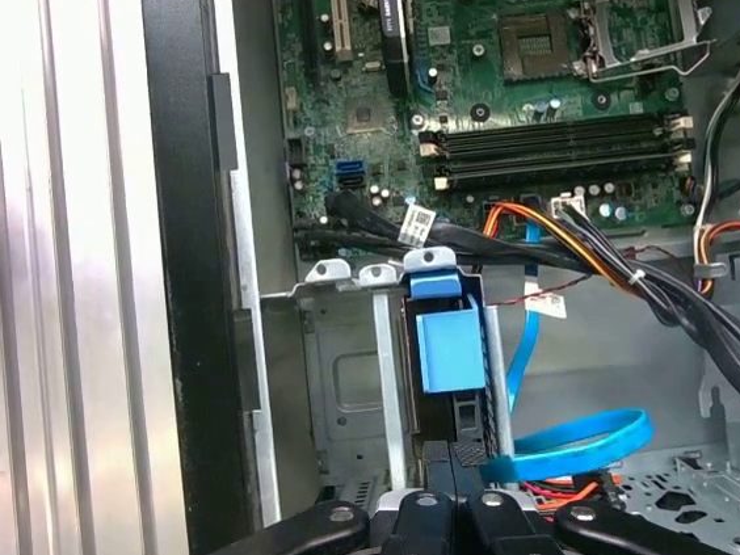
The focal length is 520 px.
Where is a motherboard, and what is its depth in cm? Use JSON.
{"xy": [441, 63], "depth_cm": 31.9}
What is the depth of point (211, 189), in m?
0.159
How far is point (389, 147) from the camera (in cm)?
31.7
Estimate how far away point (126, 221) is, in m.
0.338
